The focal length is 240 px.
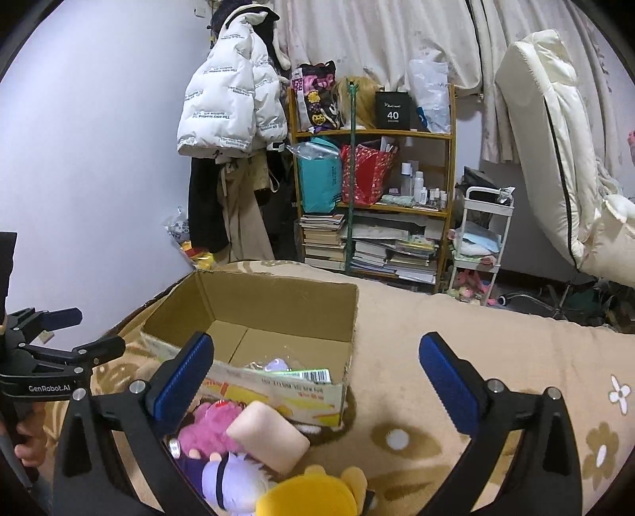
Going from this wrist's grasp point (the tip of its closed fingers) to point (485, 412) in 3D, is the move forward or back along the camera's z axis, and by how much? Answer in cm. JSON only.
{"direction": "back", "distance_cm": 7.7}

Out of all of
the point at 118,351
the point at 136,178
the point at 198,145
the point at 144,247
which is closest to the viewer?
the point at 118,351

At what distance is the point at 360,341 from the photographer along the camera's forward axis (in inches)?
14.29

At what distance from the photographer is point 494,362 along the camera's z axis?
0.924ft

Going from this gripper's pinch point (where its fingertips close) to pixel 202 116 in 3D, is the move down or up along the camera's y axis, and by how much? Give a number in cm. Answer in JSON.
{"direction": "up", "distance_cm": 54.5}

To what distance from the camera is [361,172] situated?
95.3 centimetres

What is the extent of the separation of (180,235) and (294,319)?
3.196ft

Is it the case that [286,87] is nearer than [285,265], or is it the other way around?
[285,265]

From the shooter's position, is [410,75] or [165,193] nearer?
[410,75]

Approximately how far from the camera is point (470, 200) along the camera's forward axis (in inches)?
27.53

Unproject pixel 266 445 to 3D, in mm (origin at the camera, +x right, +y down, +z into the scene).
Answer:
(-47, 173, 182)

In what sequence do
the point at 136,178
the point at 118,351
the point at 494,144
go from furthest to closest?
the point at 136,178, the point at 494,144, the point at 118,351

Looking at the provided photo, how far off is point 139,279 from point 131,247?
0.173m

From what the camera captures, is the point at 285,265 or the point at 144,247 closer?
the point at 285,265

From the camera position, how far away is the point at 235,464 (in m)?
0.166

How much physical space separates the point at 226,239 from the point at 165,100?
2.777 feet

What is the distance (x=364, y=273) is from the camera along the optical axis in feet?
3.823

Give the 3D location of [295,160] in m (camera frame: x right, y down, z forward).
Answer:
(-0.090, -0.450, 1.005)

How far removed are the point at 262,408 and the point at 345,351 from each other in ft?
0.539

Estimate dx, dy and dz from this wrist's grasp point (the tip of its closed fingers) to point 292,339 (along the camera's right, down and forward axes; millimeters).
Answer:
(-38, 80, 237)

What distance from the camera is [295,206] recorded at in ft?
3.994

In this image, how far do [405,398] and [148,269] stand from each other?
1.261 metres

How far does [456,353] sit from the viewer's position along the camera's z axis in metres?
0.315

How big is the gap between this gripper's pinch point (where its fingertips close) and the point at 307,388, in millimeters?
98

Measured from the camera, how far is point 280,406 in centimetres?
23.0

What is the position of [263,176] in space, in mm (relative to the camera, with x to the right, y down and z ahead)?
(-250, -416, 1093)

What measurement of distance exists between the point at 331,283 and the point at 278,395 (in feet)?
0.492
